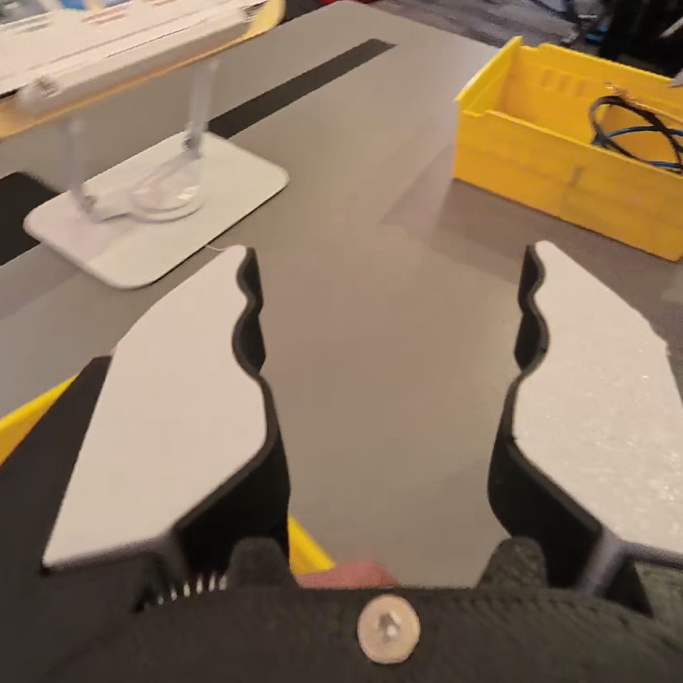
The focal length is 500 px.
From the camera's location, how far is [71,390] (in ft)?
0.288

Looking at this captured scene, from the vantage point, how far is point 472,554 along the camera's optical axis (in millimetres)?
336

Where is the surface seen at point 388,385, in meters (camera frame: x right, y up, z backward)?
(0.042, -0.033, -0.409)

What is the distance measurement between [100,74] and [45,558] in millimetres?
382

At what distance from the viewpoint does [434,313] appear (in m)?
0.452

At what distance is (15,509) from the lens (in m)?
0.072

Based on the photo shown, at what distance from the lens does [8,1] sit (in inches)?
13.26

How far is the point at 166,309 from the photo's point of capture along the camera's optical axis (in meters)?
0.104

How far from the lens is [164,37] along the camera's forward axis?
14.98 inches

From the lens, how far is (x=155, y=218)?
0.509m

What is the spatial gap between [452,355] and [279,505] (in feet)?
1.178

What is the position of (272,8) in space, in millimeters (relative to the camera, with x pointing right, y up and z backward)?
(-66, 328, -459)

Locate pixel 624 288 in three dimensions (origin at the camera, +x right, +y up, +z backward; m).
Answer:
(0.288, 0.055, -0.470)

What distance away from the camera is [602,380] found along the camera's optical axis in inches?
3.13
